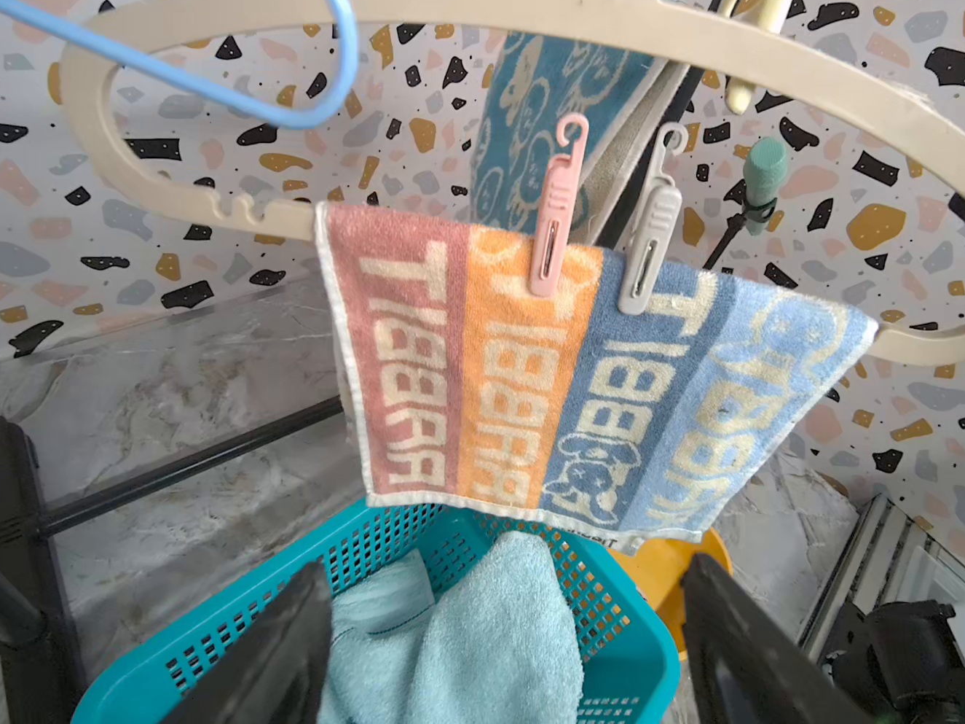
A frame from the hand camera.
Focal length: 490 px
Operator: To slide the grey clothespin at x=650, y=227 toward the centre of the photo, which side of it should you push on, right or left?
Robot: right
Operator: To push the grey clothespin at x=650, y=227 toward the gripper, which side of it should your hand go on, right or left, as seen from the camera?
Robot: right
